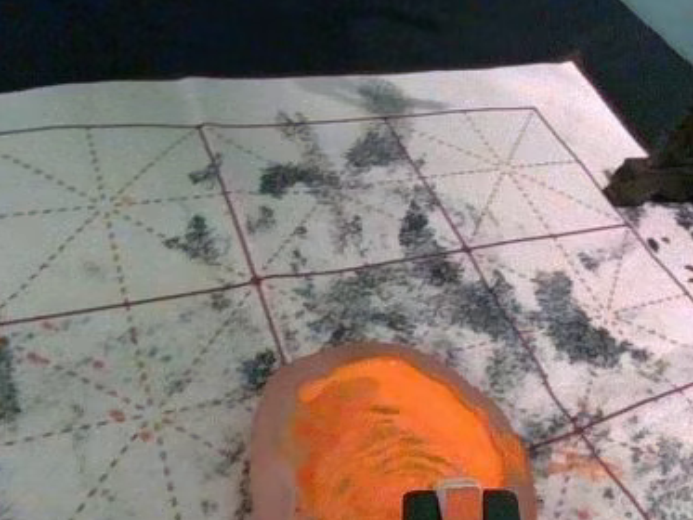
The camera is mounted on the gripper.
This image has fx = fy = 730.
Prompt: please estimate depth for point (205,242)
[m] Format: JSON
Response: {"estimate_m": 0.311}

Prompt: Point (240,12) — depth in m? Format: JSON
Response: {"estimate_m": 0.439}

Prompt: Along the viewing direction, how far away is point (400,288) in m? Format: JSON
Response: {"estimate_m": 0.311}

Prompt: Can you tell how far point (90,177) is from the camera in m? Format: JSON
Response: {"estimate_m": 0.324}

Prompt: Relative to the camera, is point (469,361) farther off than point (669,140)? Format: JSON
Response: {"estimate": false}

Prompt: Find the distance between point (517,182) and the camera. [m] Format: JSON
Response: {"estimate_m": 0.375}

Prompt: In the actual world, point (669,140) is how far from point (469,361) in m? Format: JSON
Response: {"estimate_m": 0.166}

